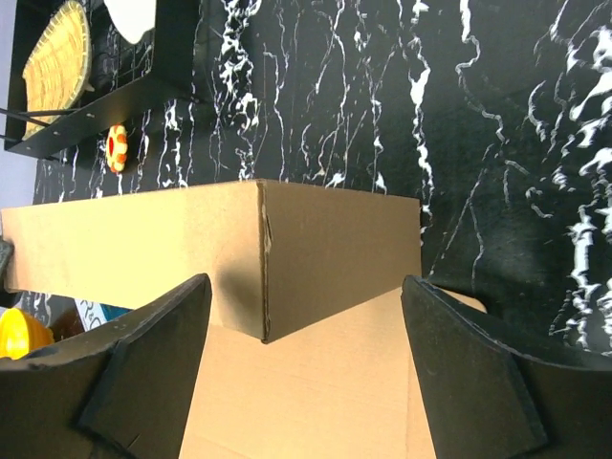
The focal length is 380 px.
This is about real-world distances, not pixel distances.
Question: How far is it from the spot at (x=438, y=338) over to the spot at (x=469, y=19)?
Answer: 27.4 cm

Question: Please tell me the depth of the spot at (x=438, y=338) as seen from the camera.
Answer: 10.7 cm

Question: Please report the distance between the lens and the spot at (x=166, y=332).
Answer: 10.2 cm

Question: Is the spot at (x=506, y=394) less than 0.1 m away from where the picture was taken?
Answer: yep

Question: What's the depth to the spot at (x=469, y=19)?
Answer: 28.2 cm

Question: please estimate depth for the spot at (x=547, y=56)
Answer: 25.1 cm

